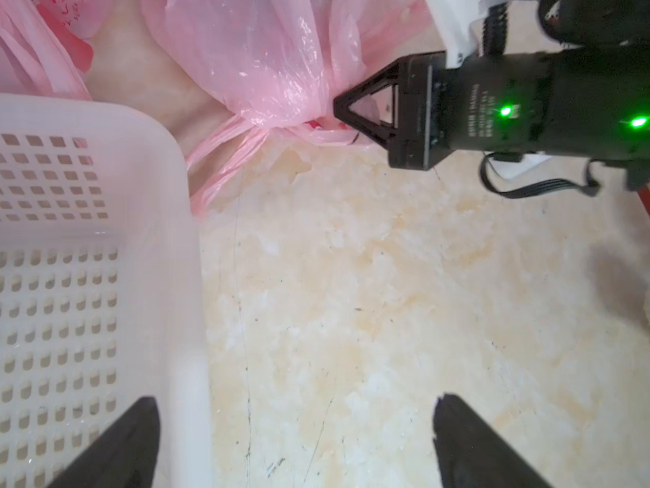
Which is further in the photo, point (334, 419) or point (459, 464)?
point (334, 419)

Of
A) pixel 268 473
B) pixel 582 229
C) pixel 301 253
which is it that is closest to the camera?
pixel 268 473

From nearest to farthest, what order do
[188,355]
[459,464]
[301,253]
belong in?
[459,464]
[188,355]
[301,253]

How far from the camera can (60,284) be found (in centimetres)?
22.9

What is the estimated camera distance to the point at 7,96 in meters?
0.155

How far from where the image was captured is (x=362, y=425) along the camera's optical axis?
29.8 centimetres

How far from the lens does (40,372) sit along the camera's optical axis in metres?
0.214

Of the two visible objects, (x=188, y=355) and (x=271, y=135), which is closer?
(x=188, y=355)

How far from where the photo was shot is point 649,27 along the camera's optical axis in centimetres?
16.2

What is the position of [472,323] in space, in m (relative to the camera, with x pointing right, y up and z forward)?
(0.147, -0.074, 0.369)

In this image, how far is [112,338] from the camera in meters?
0.235

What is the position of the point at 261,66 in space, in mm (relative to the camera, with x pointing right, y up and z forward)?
(-52, 135, 268)

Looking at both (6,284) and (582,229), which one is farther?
(582,229)

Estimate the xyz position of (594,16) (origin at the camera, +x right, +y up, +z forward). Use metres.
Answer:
(0.125, 0.100, 0.167)

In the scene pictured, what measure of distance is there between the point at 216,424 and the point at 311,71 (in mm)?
266

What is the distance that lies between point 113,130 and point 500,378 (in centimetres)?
38.7

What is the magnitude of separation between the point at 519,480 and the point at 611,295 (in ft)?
1.645

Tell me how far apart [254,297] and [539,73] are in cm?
24.0

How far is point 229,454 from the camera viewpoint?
255 mm

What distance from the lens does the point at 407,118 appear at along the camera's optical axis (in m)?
0.229

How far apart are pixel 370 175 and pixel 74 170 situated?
0.265 m

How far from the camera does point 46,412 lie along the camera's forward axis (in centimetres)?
21.1

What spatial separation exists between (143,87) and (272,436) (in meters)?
0.298
